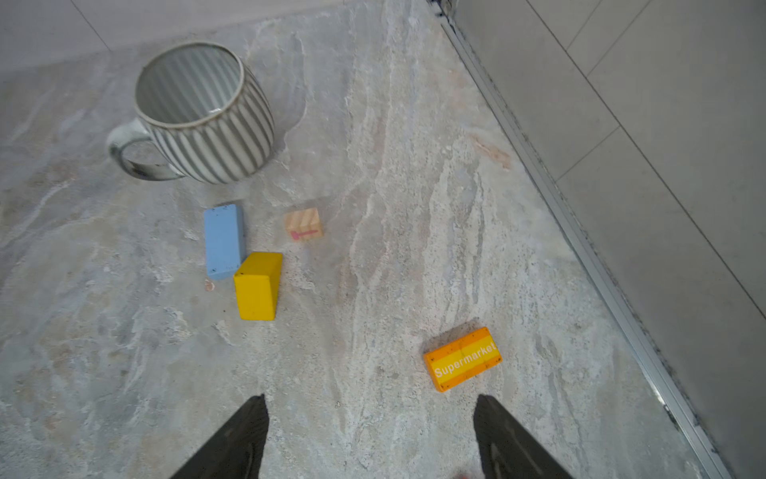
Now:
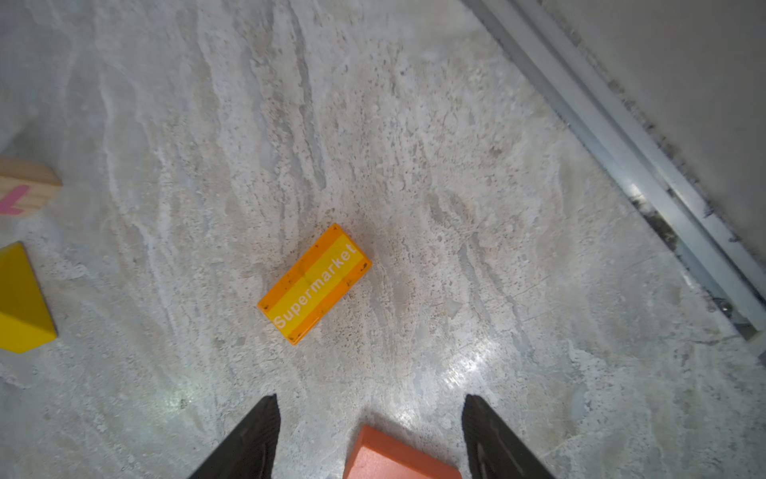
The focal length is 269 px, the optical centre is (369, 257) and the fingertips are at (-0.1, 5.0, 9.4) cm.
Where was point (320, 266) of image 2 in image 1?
[472, 348]
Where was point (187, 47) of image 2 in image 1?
[422, 203]
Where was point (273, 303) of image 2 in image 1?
[437, 359]
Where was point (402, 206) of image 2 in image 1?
[519, 334]
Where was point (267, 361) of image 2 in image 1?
[408, 397]
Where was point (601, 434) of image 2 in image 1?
out of view
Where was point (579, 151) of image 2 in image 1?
[624, 345]
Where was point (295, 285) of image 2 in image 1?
[454, 353]
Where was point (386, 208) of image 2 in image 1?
[509, 331]
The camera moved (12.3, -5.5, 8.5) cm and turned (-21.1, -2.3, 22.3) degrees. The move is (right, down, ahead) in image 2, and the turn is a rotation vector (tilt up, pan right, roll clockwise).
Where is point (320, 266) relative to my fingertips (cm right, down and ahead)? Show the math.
In image 1: (472, 348)
Lens distortion: small
Without the rotation = (472, 348) rotated by (21.1, 2.3, -22.3) degrees = (489, 202)
Disparity in x = 489 − 320 = 169 px
Pixels from centre = 489 − 369 = 120 px
Depth = (focal length × move right − pixels from centre × move ahead) ÷ disparity = (269 × 12.3 − 120 × 8.5) ÷ 169 = (3308.7 − 1020) ÷ 169 = 2288.7 ÷ 169 = 13.5 cm
Right of the camera = (x − centre x) × depth ÷ focal length = (320 − 369) × 13.5 ÷ 269 = -2.5 cm
Down from the camera = (y − centre y) × depth ÷ focal length = (266 − 257) × 13.5 ÷ 269 = 0.5 cm
Offset = (right, down, depth) − fingertips = (-2.5, 0.5, 13.5) − (-0.1, 5.0, 9.4) = (-2.4, -4.5, 4.1) cm
Would closing now pinch that exact spot? no
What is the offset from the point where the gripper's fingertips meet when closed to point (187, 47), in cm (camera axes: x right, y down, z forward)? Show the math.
In image 1: (422, 203)
Lens distortion: small
Without the rotation = (422, 203) rotated by (21.1, 2.3, -22.3) degrees = (393, 65)
Disparity in x = 393 − 187 = 206 px
Pixels from centre = 393 − 369 = 24 px
Depth = (focal length × move right − pixels from centre × move ahead) ÷ disparity = (269 × 12.3 − 24 × 8.5) ÷ 206 = (3308.7 − 204) ÷ 206 = 3104.7 ÷ 206 = 15.1 cm
Right of the camera ≈ -10.1 cm
Down from the camera ≈ -11.1 cm
Offset = (right, down, depth) − fingertips = (-10.1, -11.1, 15.1) − (-0.1, 5.0, 9.4) = (-10.0, -16.1, 5.7) cm
Would closing now pinch that exact spot? no
